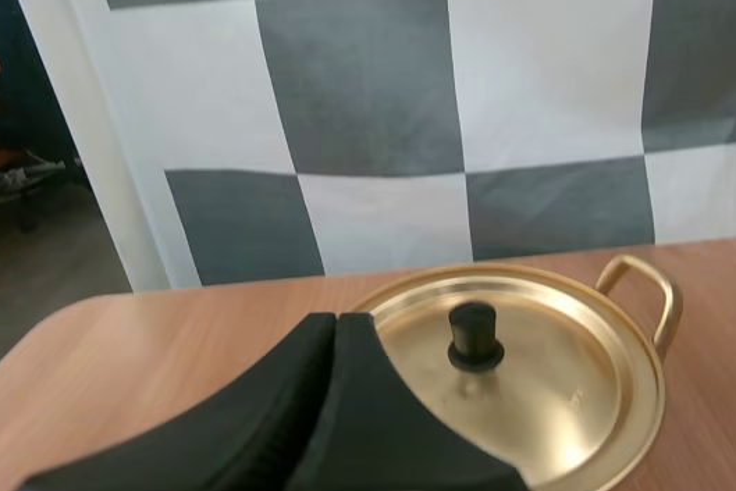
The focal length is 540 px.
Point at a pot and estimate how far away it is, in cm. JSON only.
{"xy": [522, 356], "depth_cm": 26.0}
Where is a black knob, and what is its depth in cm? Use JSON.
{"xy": [476, 352], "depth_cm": 25.6}
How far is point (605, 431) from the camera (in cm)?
22.3
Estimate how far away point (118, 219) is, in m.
0.55
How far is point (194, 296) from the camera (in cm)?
48.6
